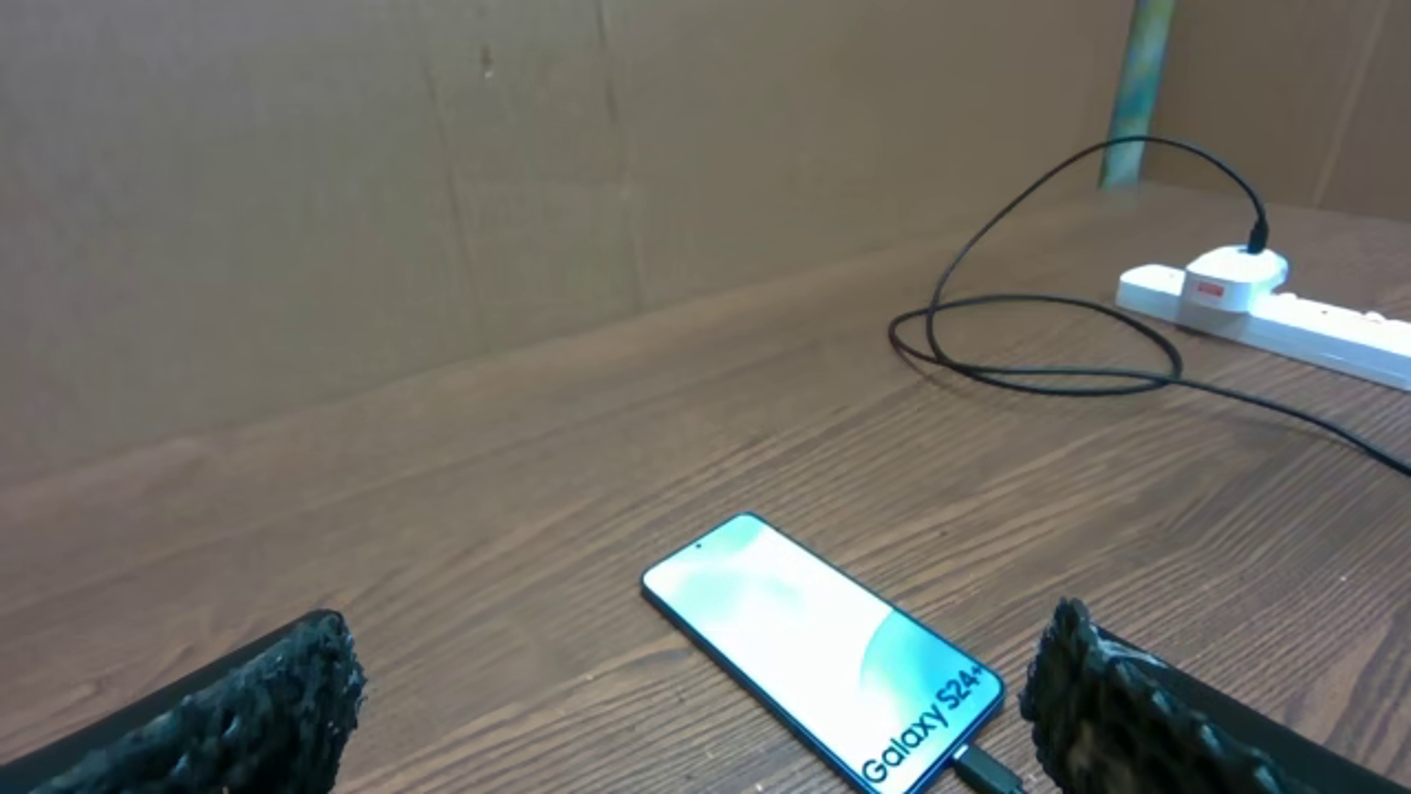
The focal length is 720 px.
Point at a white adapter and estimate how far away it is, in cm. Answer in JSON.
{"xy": [1218, 298], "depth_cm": 51.9}
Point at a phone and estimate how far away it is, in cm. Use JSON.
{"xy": [885, 695], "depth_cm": 27.9}
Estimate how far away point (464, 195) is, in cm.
56.8
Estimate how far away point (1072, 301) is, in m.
0.62
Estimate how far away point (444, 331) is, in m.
0.60
